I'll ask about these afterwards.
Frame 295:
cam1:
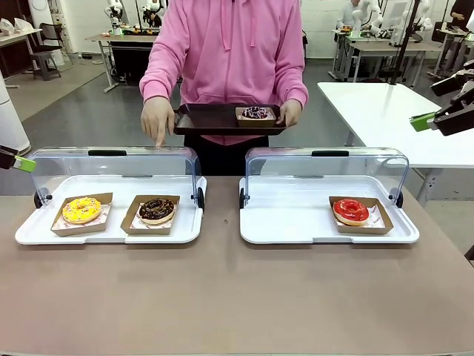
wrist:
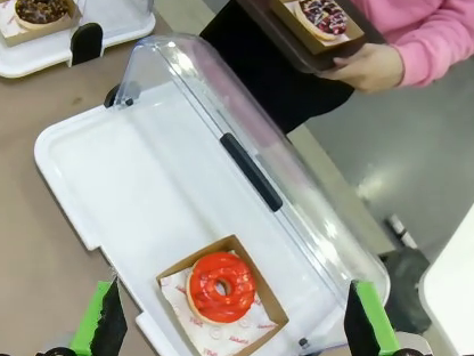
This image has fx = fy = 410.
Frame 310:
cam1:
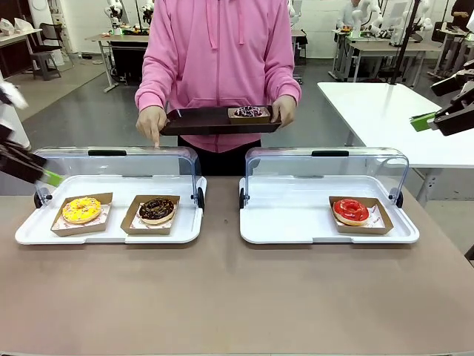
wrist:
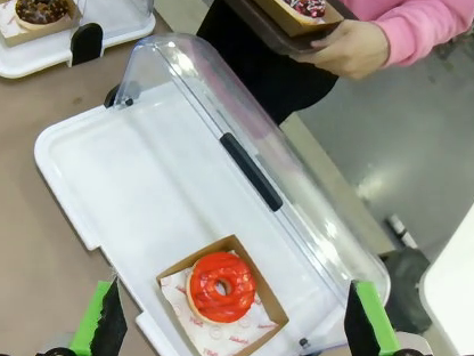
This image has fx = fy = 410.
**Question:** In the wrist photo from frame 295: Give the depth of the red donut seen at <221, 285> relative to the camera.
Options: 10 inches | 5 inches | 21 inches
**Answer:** 21 inches

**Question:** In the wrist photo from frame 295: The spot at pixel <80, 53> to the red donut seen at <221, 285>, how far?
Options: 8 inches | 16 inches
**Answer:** 16 inches

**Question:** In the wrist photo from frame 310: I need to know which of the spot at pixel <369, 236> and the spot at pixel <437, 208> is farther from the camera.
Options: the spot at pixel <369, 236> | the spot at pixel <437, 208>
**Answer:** the spot at pixel <437, 208>

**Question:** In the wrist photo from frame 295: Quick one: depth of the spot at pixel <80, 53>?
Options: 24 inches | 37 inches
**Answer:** 24 inches

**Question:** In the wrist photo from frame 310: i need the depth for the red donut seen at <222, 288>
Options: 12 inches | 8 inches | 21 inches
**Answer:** 21 inches

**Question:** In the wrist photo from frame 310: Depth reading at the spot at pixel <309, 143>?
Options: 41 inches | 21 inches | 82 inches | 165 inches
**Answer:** 82 inches

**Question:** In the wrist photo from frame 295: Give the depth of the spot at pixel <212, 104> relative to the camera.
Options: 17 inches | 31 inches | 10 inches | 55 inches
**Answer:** 17 inches

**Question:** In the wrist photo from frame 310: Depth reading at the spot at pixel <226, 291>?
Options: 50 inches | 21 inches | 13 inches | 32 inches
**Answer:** 21 inches

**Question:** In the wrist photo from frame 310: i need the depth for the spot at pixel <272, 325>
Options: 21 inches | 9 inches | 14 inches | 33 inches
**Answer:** 21 inches

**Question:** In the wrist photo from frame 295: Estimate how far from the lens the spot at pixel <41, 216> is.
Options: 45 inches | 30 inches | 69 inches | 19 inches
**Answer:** 19 inches

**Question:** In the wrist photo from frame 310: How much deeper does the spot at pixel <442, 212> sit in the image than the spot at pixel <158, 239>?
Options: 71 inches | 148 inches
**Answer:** 71 inches

